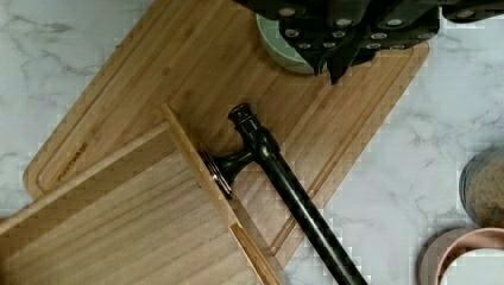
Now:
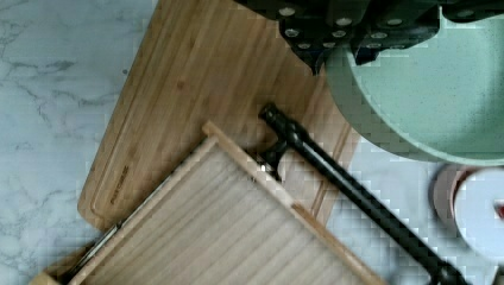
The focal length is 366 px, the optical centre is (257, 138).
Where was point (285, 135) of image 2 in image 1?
[253, 146]
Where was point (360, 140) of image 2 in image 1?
[347, 178]
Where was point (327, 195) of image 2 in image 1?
[295, 232]
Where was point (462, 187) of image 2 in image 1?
[453, 262]
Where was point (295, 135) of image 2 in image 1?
[264, 149]
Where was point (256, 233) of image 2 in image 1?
[199, 253]
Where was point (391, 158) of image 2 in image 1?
[382, 206]
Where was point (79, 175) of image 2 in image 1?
[39, 141]
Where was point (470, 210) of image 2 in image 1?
out of view
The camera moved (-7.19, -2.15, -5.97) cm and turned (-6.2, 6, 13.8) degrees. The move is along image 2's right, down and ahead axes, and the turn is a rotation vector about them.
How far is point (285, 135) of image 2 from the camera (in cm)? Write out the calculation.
Same point in image 1: (253, 146)
Lens distortion: small
Without the rotation = (253, 146) rotated by (6.2, -6, -13.8) degrees = (212, 112)
Parallax in x = 212 − 285 = -73 px
Pixels from centre = 212 − 257 = -45 px
Depth = (focal length × move right − pixels from centre × move ahead) / parallax = (366 × (-7.19) − (-45) × (-5.97)) / (-73) = (-2631.54 − 268.65) / (-73) = -2900.19 / (-73) = 39.7 cm
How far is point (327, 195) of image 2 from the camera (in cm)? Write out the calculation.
Same point in image 1: (295, 232)
Lens distortion: small
Without the rotation = (295, 232) rotated by (6.2, -6, -13.8) degrees = (273, 184)
Parallax in x = 273 − 327 = -54 px
Pixels from centre = 273 − 257 = 16 px
Depth = (focal length × move right − pixels from centre × move ahead) / parallax = (366 × (-7.19) − 16 × (-5.97)) / (-54) = (-2631.54 − (-95.52)) / (-54) = -2536.02 / (-54) = 47.0 cm
